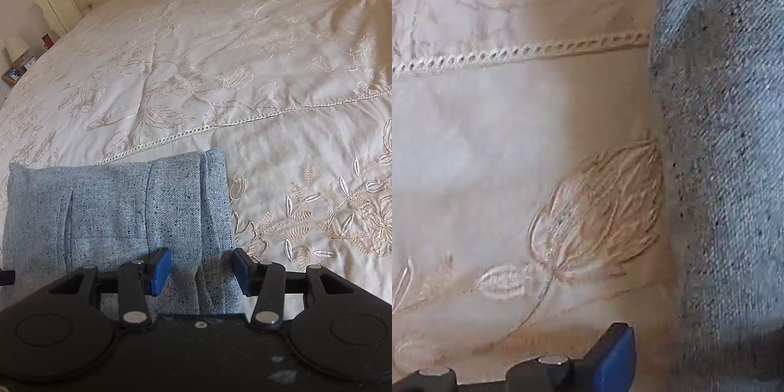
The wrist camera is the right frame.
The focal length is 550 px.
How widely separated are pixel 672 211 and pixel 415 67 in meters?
0.120

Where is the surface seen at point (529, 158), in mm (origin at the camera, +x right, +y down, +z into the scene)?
(-19, -12, 177)

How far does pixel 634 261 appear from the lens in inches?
6.29

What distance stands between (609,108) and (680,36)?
0.138 ft

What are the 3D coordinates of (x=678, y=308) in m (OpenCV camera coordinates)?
(0.023, 0.029, 0.136)

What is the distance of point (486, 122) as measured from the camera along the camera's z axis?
18.5 cm

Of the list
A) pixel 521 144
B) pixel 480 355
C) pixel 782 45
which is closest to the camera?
pixel 782 45

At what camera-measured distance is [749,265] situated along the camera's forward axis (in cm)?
13.0

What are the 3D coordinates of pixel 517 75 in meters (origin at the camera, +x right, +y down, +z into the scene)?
(-0.027, -0.043, 0.193)

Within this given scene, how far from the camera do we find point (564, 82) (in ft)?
0.622

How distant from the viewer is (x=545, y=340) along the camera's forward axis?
0.154 metres

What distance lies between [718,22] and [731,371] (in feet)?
0.310

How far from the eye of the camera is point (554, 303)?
157 mm

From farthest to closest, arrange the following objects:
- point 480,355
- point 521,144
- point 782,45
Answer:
point 521,144 > point 480,355 > point 782,45

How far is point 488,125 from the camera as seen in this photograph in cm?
18.4

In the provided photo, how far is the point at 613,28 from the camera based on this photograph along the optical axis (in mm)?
196

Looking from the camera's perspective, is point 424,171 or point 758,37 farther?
point 424,171

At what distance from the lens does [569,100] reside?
187 millimetres

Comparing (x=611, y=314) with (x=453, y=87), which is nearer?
(x=611, y=314)

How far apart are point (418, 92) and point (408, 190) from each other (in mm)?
39

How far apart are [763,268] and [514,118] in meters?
0.100

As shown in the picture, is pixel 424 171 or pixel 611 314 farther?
pixel 424 171
